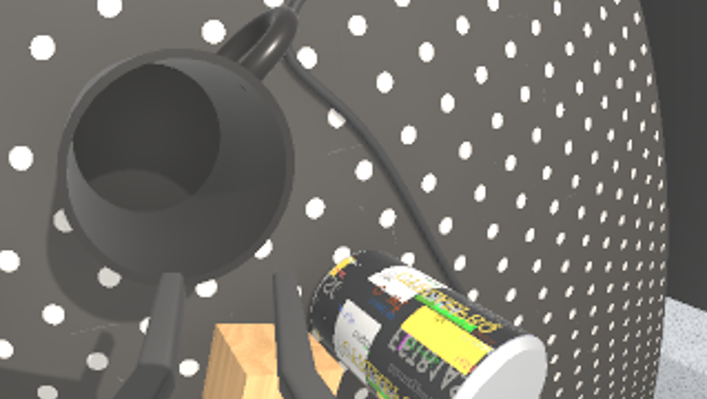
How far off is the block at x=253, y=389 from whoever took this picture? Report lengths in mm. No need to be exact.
Along the camera's viewing axis, the block at x=253, y=389 is 205 mm out.
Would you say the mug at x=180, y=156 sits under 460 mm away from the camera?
Yes
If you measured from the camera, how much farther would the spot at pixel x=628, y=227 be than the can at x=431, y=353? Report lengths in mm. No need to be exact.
The front-to-back separation from the can at x=431, y=353 back to the spot at pixel x=628, y=227 is 289 mm.
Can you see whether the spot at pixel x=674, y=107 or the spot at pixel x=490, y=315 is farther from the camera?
Measured from the camera, the farther of the spot at pixel x=674, y=107 and the spot at pixel x=490, y=315 is the spot at pixel x=674, y=107.
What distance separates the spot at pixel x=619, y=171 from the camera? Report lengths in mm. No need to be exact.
The distance between the lens and the spot at pixel x=619, y=171 is 440 mm.
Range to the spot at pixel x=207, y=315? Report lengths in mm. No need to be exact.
The spot at pixel x=207, y=315 appears at a camera distance of 239 mm.
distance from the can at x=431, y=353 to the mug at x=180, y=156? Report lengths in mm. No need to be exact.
In the real scene, the can at x=431, y=353 and the mug at x=180, y=156 are separated by 141 mm, point to point.
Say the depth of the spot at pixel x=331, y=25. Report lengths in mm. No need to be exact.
The spot at pixel x=331, y=25 has a depth from the camera of 236 mm.
